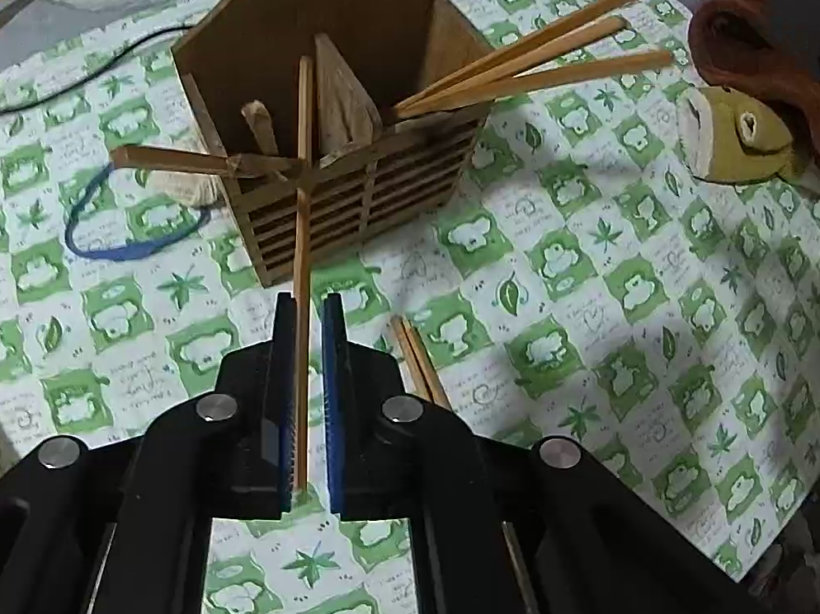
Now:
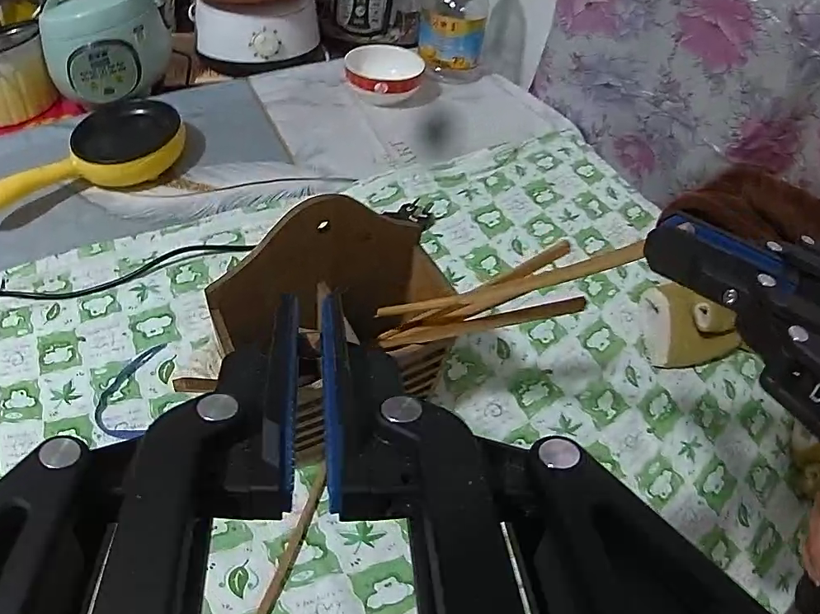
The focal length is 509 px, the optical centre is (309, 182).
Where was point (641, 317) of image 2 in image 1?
[679, 119]
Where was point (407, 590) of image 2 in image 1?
hidden
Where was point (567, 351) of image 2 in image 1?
[602, 146]
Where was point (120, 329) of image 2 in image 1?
[90, 131]
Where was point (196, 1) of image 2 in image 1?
out of view
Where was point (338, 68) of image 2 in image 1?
out of view
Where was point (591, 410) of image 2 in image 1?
[631, 215]
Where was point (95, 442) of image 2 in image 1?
[67, 268]
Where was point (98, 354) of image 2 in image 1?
[67, 164]
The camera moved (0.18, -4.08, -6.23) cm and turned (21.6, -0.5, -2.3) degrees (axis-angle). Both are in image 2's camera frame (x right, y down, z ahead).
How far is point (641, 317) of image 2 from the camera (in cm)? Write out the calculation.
Same point in image 1: (679, 119)
Lens distortion: too large to triangulate
Depth by eye ≈ 41.5 cm
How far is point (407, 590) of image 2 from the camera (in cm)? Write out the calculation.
Same point in image 1: hidden, so can't triangulate
Depth by eye ≈ 25.9 cm
